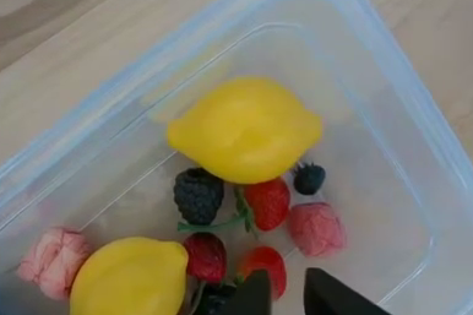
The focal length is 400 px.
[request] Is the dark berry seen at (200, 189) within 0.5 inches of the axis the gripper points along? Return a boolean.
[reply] False
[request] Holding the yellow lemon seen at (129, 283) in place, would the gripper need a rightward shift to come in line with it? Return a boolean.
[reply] False
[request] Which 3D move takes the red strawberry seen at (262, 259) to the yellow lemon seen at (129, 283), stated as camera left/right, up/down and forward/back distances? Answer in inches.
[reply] 2.2 inches to the left; 0.2 inches down; 1.3 inches back
